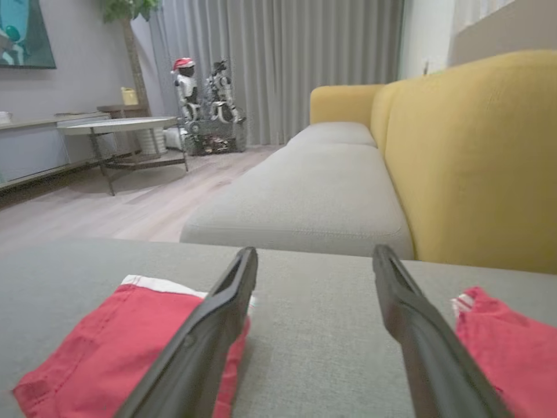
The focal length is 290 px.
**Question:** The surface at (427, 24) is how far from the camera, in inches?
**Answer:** about 77.4 in

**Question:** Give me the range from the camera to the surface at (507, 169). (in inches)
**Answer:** about 16.9 in

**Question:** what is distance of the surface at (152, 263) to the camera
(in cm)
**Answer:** about 45.6 cm

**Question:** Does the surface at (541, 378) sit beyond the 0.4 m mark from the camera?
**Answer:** no

